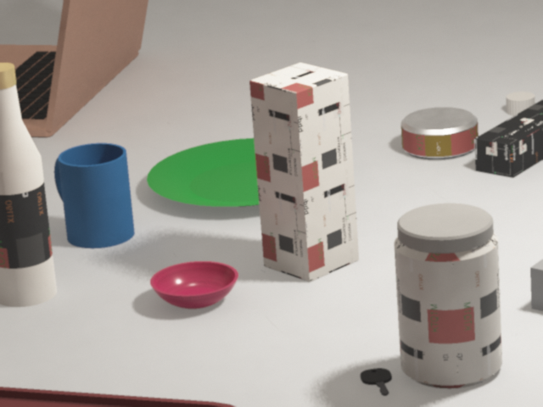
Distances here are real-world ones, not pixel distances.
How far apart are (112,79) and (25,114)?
17.9 cm

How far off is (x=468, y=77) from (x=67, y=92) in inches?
19.27

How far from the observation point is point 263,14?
9.606 feet

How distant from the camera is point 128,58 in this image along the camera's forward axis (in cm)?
274.4

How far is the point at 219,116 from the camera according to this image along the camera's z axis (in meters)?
2.53

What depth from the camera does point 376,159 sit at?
2355 millimetres

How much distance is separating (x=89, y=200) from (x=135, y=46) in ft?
2.11

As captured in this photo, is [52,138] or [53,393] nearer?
[53,393]

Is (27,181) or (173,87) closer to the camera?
(27,181)

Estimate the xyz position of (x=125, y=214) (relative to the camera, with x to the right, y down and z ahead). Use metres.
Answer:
(-0.148, 0.012, 2.174)

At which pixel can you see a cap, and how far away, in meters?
[518,102], 2.450 meters

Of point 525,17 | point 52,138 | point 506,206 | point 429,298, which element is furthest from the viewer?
point 525,17

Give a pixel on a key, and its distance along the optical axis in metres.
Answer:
(377,378), 1.835 metres

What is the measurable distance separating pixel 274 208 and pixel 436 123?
1.170ft

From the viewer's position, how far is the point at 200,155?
237.2 cm

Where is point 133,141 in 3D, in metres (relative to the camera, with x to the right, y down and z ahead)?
(-0.160, -0.072, 2.472)

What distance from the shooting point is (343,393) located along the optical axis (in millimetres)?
1820

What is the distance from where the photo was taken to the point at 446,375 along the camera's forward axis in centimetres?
180.3

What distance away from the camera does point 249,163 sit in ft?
7.75
